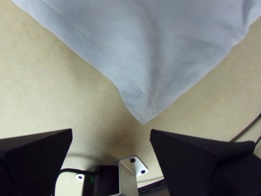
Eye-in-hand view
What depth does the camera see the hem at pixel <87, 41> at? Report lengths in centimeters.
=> 11.3
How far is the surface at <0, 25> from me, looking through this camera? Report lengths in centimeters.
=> 8.5
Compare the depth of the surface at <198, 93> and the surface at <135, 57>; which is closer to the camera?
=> surface at <135, 57>
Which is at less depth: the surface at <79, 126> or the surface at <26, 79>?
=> surface at <26, 79>
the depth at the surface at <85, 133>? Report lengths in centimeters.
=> 16.2
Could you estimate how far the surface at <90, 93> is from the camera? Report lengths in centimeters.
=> 13.8
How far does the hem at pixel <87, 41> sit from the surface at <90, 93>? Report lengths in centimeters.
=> 5.3
